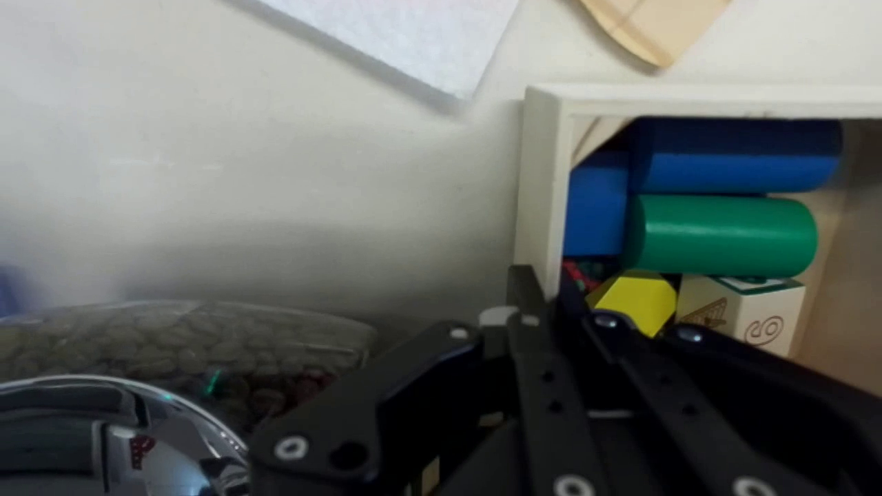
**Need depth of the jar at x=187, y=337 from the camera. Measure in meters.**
The camera is 0.158 m from the jar at x=187, y=337.

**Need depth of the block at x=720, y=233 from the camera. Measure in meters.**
The camera is 0.167 m from the block at x=720, y=233.

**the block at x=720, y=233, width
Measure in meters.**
Close to 0.027 m.

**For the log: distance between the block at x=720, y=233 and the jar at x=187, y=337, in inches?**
Around 6.9 in.

